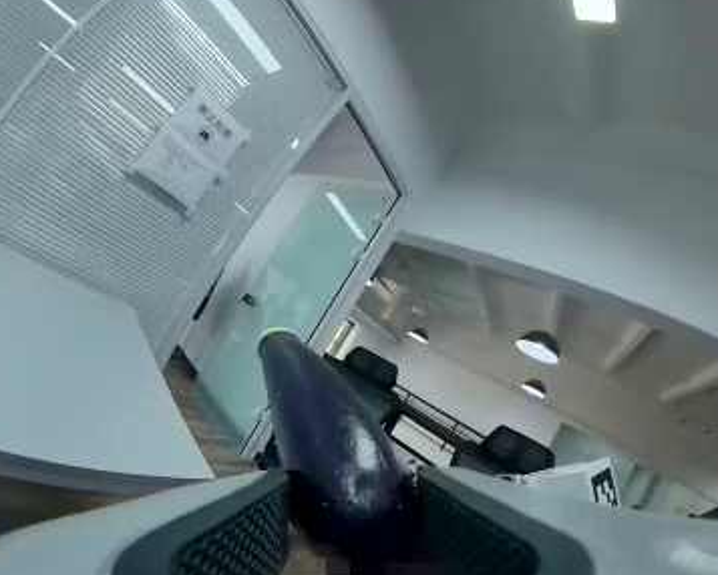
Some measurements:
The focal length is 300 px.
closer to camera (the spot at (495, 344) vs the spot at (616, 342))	the spot at (616, 342)
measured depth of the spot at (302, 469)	0.3ft
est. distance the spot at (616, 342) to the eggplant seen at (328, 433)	21.7ft
